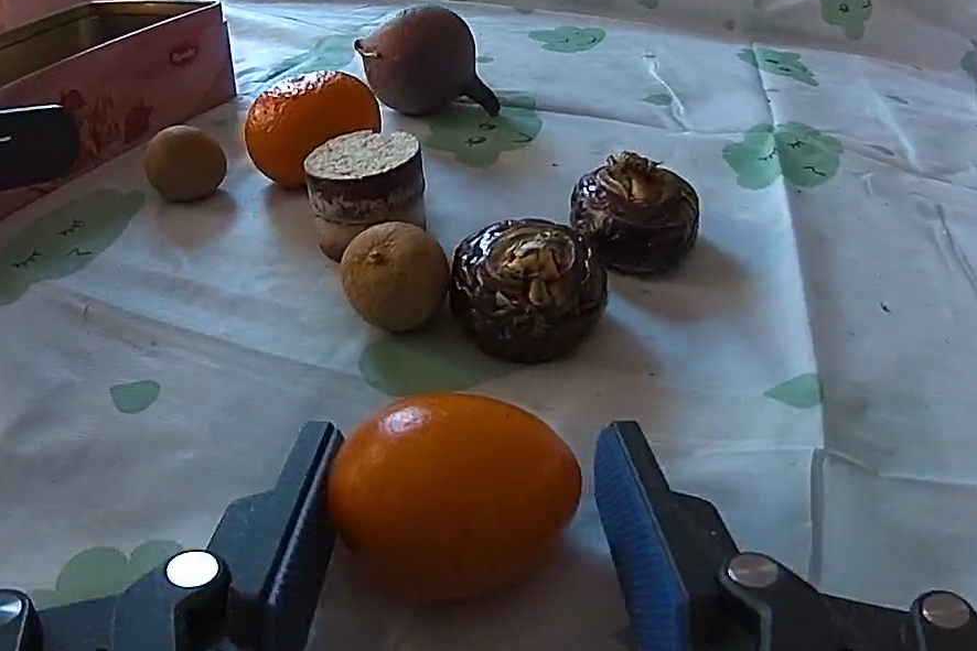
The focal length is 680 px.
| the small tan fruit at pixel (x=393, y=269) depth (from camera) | 14.9 cm |
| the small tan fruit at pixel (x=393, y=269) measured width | 2.5 cm |
